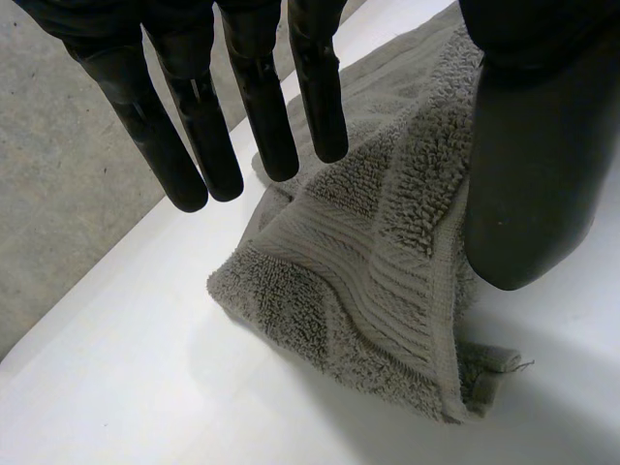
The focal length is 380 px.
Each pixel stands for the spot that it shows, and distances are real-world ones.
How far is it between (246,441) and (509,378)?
0.13 m

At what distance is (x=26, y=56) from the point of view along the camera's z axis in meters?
0.56

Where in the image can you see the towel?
(368, 282)

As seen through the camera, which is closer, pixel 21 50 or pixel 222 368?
pixel 222 368

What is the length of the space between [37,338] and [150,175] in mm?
313

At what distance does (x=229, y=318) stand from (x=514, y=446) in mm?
202

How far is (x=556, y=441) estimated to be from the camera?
0.397 feet

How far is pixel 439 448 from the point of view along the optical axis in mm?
139

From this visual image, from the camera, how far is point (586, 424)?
120 mm

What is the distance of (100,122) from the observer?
2.042 ft

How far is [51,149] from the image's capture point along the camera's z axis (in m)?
0.60

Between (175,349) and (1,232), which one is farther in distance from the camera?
(1,232)

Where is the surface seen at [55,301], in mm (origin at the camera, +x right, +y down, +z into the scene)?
(-440, 114, 651)

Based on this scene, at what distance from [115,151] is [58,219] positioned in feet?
0.48

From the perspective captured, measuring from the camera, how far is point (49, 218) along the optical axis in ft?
2.03

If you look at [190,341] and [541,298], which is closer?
[541,298]

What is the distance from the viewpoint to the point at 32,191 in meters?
0.60

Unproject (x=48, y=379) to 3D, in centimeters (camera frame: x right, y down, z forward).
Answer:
(-29.8, 16.3, 42.8)
